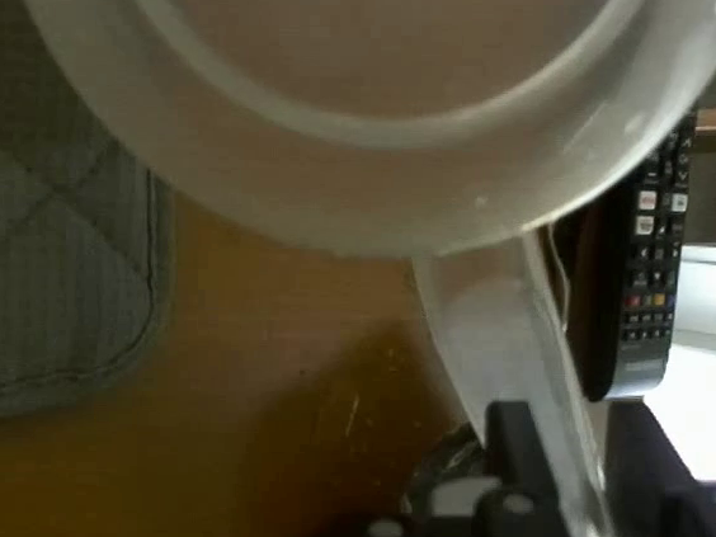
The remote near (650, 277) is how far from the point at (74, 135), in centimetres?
24.2 centimetres
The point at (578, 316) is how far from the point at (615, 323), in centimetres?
1.6 centimetres
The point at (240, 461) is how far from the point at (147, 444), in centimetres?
3.4 centimetres
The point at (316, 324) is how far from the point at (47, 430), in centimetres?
9.3 centimetres
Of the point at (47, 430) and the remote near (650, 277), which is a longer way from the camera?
the remote near (650, 277)
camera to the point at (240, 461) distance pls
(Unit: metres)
0.301 metres
